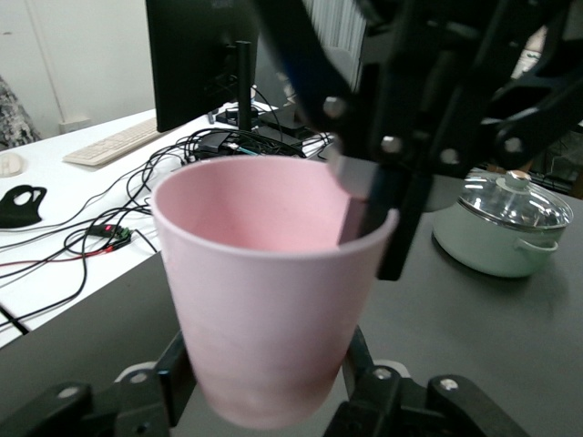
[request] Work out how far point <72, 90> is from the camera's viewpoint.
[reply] 203.9 centimetres
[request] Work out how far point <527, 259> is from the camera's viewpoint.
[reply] 67.0 centimetres
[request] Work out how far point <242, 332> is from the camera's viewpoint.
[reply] 8.9 centimetres
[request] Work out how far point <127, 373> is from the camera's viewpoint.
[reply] 11.7 centimetres
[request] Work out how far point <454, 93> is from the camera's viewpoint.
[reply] 9.3 centimetres
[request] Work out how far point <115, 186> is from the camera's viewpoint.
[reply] 91.1 centimetres
